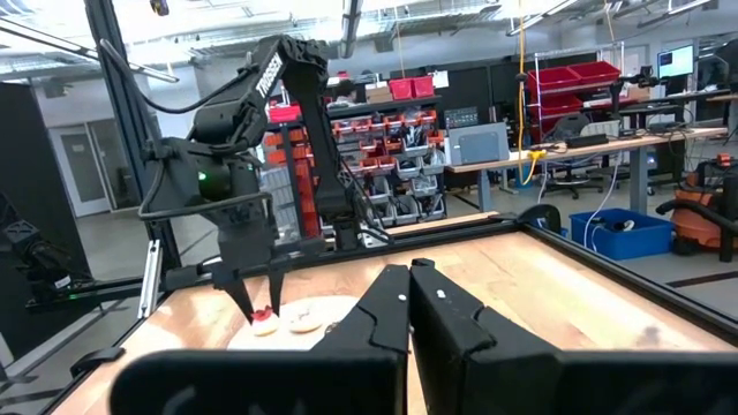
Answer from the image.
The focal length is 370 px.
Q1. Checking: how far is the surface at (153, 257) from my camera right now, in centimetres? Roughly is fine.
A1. Roughly 67 cm.

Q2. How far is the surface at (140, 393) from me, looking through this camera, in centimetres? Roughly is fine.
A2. Roughly 4 cm.

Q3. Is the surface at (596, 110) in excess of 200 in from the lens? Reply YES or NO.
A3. NO.

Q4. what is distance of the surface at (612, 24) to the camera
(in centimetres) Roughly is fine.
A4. Roughly 448 cm.

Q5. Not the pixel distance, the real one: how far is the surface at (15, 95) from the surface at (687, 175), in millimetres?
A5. Roughly 4269 mm.

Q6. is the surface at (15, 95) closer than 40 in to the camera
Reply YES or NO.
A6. NO.

